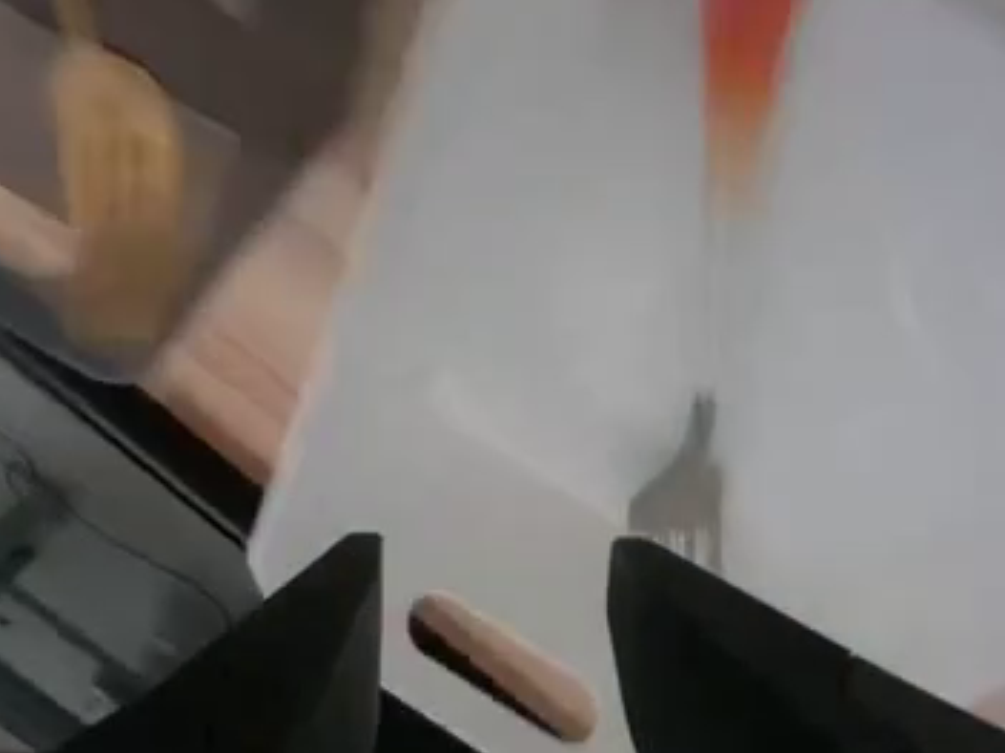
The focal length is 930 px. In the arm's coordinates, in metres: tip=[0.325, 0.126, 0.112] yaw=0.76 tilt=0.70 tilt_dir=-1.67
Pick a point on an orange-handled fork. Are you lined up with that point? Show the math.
Orange-handled fork: at (751, 21)
Going straight down, the gripper lands at: (796, 175)
Gap right in the picture ≈ -0.015 m
Gap up in the picture ≈ 0.027 m
Picture right, in the arm's axes = (cos(yaw), sin(yaw)) = (cos(0.76), sin(0.76)) = (0.725, 0.689)
Picture up, in the arm's axes = (-sin(yaw), cos(yaw)) = (-0.689, 0.725)
Move = gap right * picture right + gap up * picture up = -0.015 * (0.725, 0.689) + 0.027 * (-0.689, 0.725) = (-0.029, 0.009) m
Goal = tip + move = (0.325, 0.126) + (-0.029, 0.009) = (0.296, 0.135) m
Distance to move = sqrt((-0.029)^2 + 0.009^2) = 0.030 m
Lined up (within 0.02 m)? 0.030 >= 0.02, so no
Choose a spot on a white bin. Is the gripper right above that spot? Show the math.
White bin: at (943, 390)
Going straight down, the gripper lands at: (796, 175)
Gap right in the picture ≈ 0.041 m
Gap up in the picture ≈ -0.039 m
Picture right, in the arm's axes = (cos(yaw), sin(yaw)) = (cos(0.76), sin(0.76)) = (0.725, 0.689)
Picture up, in the arm's axes = (-sin(yaw), cos(yaw)) = (-0.689, 0.725)
Move = gap right * picture right + gap up * picture up = 0.041 * (0.725, 0.689) + (-0.039) * (-0.689, 0.725) = (0.057, 0.000) m
Goal = tip + move = (0.325, 0.126) + (0.057, 0.000) = (0.382, 0.126) m
Distance to move = sqrt(0.057^2 + 0.000^2) = 0.057 m
Lined up (within 0.02 m)? 0.057 >= 0.02, so no
